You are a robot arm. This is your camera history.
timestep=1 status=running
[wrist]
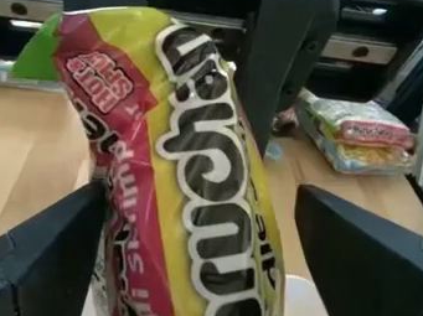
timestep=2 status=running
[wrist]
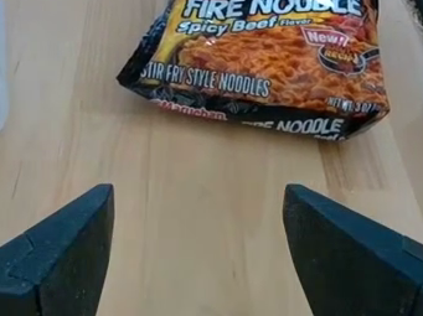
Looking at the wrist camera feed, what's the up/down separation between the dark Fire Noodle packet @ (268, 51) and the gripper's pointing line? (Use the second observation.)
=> Up: 21 mm
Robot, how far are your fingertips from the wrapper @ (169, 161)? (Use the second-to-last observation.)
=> 28 mm
